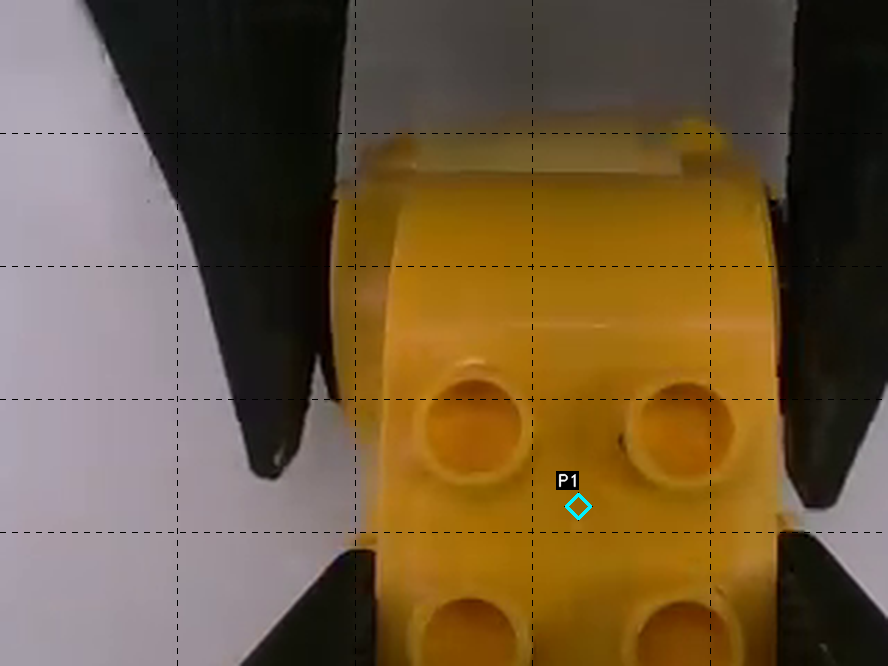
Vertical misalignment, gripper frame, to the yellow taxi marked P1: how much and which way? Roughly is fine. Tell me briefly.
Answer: Moving 15 mm up aligns it.
